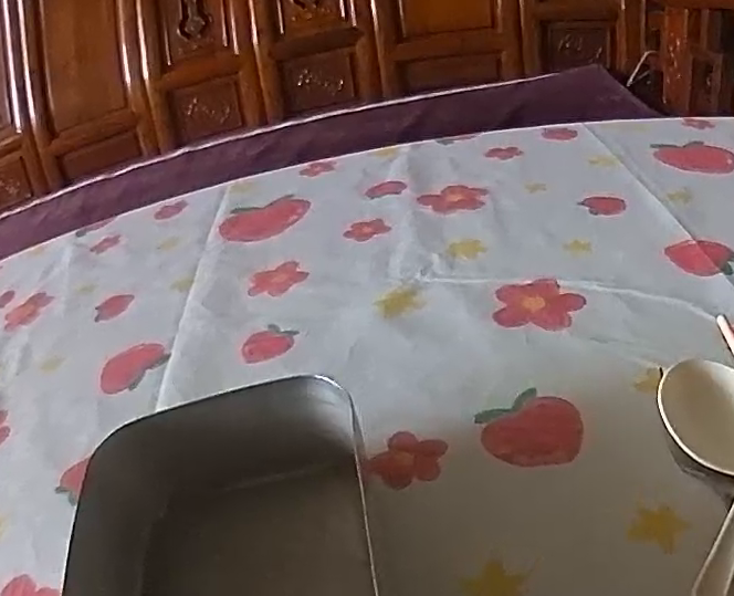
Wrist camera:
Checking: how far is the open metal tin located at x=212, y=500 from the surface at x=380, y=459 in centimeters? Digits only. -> 8.3
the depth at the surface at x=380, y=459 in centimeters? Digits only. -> 31.3
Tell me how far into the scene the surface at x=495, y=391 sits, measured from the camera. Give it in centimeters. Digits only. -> 33.7
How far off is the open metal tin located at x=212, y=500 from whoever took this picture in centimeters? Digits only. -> 30.8
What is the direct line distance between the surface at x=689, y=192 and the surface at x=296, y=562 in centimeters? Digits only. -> 41.3
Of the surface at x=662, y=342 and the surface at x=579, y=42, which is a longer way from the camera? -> surface at x=579, y=42
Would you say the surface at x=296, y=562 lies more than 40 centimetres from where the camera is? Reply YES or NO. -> NO
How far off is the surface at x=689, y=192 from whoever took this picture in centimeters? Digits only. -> 49.7
